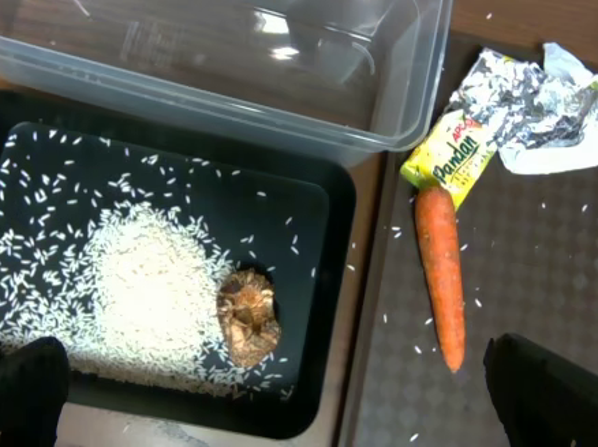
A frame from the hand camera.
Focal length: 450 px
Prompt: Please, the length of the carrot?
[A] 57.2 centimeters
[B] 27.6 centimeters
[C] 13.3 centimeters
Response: [C]

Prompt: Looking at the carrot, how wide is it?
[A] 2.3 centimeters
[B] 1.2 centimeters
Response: [A]

